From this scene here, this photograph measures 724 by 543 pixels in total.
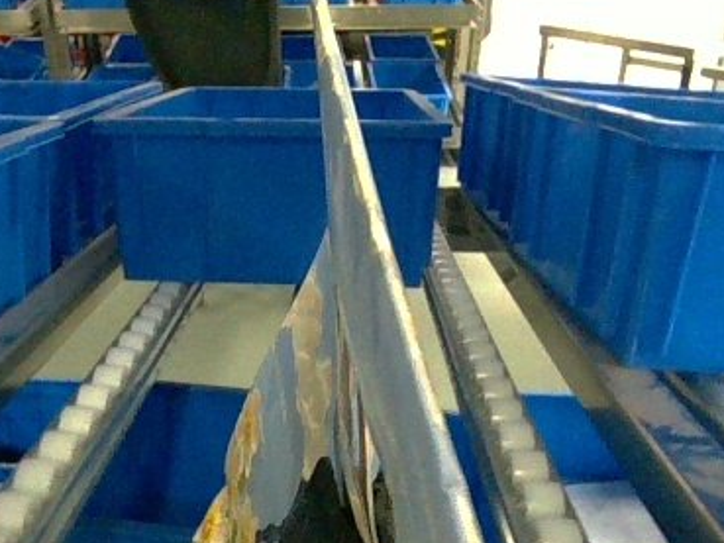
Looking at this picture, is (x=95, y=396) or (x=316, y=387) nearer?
(x=316, y=387)

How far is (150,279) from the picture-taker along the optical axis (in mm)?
786

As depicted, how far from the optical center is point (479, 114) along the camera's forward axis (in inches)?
39.92

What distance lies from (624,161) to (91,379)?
0.433 m

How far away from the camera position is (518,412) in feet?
1.884

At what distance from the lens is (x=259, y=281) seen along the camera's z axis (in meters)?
0.795

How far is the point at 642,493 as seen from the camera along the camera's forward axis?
479 millimetres

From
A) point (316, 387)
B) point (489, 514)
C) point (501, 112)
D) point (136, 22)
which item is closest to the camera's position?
point (316, 387)

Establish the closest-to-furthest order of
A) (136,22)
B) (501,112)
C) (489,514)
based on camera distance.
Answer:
1. (489,514)
2. (501,112)
3. (136,22)

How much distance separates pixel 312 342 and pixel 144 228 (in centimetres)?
66.6

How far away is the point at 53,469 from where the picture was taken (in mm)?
457

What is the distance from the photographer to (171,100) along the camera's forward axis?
94.0cm

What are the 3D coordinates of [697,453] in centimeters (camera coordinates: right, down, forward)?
(19.6, 10.8, 47.9)

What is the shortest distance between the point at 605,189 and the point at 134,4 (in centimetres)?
152.0

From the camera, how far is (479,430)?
1.864 feet

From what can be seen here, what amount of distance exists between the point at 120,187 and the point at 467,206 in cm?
47.9

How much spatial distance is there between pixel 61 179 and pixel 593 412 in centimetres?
51.9

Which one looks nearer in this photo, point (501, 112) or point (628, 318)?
point (628, 318)

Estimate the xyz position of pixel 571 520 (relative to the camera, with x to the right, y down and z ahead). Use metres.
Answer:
(0.115, 0.138, 0.444)

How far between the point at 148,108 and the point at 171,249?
7.01 inches

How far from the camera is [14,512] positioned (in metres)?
0.408

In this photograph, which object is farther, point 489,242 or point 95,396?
point 489,242

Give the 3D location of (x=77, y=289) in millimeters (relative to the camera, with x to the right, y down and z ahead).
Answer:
(-274, 17, 740)
